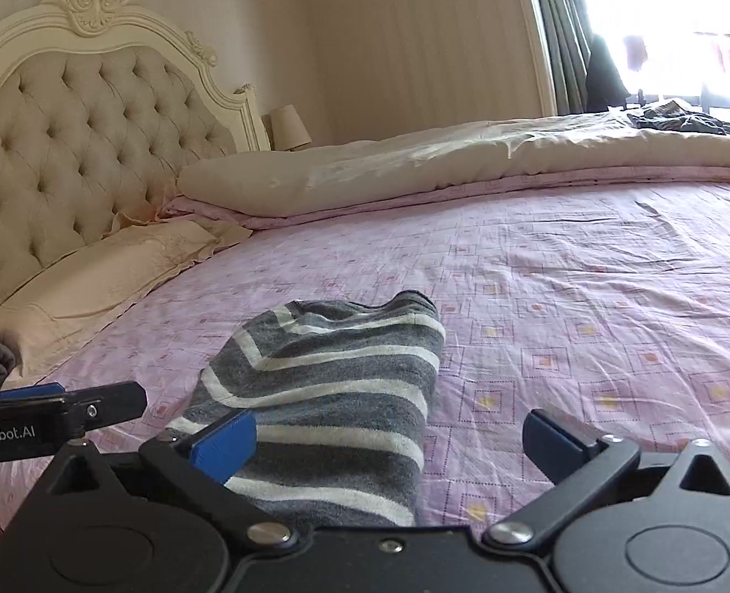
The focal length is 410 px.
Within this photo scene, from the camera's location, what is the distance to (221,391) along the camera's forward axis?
10.88 inches

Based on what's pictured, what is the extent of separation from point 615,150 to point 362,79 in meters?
2.07

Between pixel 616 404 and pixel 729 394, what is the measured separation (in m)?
0.08

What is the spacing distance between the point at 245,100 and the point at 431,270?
167.6 centimetres

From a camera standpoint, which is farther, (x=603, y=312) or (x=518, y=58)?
(x=518, y=58)

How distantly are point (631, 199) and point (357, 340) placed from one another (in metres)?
0.59

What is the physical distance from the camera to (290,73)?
2.20 m

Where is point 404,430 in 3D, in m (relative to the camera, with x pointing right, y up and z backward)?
(0.021, -0.071, -0.209)

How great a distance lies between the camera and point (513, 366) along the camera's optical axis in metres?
0.28

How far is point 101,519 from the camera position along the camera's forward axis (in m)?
0.05

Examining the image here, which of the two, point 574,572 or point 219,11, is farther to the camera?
point 219,11

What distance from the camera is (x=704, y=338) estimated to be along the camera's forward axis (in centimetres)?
22.9

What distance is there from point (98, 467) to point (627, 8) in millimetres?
2901

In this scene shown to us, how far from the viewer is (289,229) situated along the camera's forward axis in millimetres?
951

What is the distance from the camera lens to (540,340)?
295 millimetres

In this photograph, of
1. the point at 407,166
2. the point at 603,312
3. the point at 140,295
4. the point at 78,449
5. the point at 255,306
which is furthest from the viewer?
the point at 407,166

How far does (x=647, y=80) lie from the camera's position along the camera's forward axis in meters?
1.67

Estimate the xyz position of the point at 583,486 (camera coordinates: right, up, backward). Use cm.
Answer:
(4.1, -3.5, -6.3)

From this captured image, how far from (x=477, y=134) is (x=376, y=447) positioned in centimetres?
120.4

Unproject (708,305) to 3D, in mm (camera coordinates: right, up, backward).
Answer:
(292, -3, -260)

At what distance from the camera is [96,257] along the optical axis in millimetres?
764

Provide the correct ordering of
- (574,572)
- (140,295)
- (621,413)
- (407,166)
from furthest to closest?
(407,166), (140,295), (621,413), (574,572)

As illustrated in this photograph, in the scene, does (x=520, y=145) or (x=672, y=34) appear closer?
(x=520, y=145)
